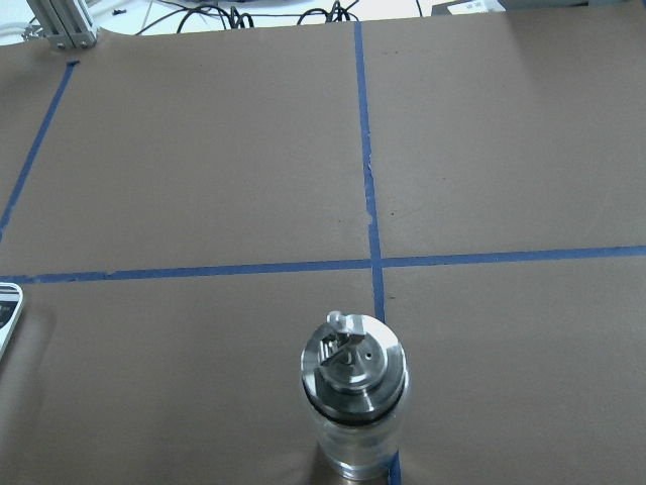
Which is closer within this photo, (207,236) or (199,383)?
(199,383)

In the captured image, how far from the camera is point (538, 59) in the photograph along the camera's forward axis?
59.9cm

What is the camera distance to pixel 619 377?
37.8 cm

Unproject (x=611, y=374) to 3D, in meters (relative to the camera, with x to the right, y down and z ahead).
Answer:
(0.234, 0.109, 0.379)

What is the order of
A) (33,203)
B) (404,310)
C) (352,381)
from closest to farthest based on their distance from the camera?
(352,381), (404,310), (33,203)

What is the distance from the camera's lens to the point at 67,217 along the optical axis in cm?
50.1

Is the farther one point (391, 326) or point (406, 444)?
point (391, 326)

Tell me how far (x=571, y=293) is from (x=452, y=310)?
0.109m

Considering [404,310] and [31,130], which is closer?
[404,310]

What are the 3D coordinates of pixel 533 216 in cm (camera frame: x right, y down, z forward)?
(20.9, -2.4, 46.7)

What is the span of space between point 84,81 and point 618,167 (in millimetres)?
664

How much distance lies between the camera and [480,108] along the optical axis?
556 mm

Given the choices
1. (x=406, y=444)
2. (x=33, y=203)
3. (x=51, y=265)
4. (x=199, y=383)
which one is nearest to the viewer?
(x=406, y=444)

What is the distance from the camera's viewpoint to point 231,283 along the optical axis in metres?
0.446

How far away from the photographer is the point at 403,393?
0.235 meters

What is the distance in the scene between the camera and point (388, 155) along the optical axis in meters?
0.524

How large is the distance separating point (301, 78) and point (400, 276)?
0.313 metres

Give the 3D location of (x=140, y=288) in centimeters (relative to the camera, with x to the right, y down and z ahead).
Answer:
(-17.6, 4.6, 44.9)

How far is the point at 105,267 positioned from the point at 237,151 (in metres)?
0.192

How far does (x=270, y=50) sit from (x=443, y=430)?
1.719 feet

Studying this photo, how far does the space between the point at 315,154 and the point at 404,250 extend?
159 mm

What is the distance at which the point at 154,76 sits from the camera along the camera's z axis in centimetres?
62.5

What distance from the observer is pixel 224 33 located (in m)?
0.668
